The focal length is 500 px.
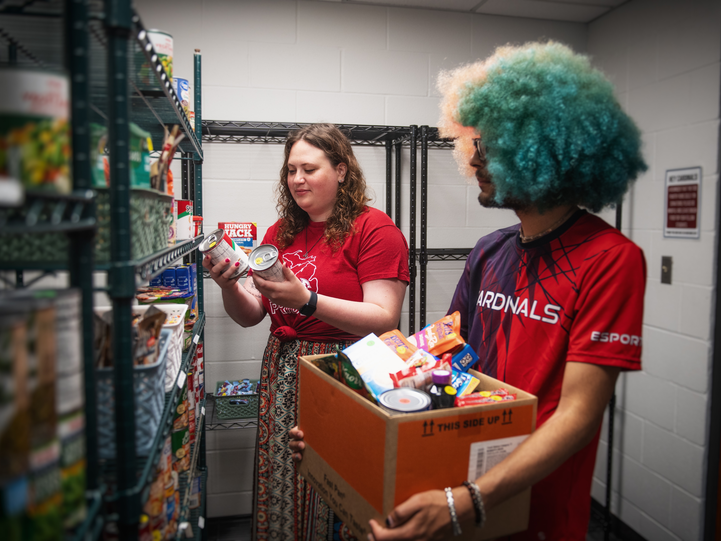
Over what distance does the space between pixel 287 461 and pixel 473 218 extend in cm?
178

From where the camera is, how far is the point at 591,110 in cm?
119

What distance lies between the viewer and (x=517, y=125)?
127cm

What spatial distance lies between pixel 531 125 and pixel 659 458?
6.66 feet

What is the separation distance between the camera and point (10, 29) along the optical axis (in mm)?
803

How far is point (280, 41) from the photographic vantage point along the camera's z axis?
2673 mm

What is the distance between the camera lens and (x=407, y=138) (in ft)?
8.79

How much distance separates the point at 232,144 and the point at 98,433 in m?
2.16

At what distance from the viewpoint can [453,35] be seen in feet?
9.29

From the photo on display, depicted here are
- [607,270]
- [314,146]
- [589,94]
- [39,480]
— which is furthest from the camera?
[314,146]

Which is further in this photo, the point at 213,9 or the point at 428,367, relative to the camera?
the point at 213,9

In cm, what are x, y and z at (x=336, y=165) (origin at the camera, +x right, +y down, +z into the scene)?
(-9, -41, 195)

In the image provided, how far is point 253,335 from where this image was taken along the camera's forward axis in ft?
9.20

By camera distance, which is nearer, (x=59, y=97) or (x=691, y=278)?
(x=59, y=97)

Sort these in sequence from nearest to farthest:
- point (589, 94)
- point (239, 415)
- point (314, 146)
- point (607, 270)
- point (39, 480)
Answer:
point (39, 480) < point (607, 270) < point (589, 94) < point (314, 146) < point (239, 415)

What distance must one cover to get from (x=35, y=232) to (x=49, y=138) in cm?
19

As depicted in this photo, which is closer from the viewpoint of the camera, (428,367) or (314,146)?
(428,367)

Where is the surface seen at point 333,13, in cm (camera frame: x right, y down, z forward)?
(-14, -137, 269)

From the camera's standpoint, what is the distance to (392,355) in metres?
1.16

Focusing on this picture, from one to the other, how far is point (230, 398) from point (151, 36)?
1808 millimetres

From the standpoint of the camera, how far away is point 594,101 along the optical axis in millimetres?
1208

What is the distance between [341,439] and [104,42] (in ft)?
2.81

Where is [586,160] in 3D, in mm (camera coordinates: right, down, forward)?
(541, -264, 1183)
